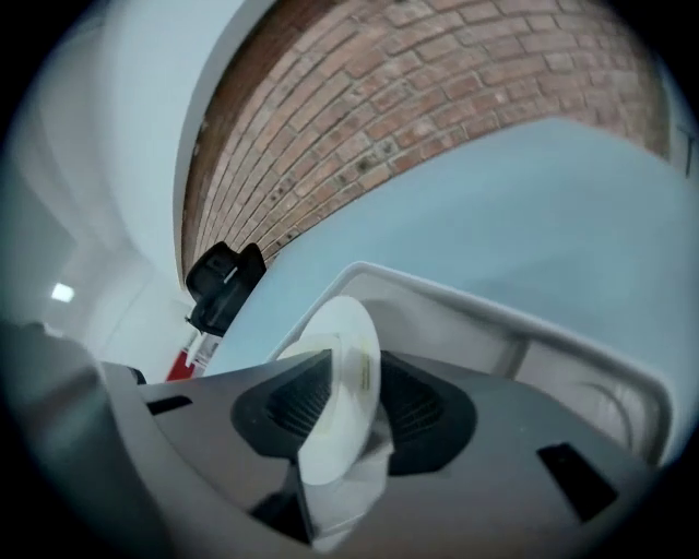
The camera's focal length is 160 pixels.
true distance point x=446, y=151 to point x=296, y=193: 57.0 cm.
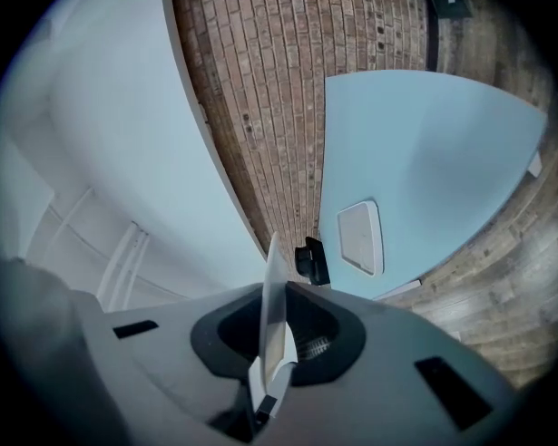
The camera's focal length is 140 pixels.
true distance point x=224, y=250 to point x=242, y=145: 125.5 cm.
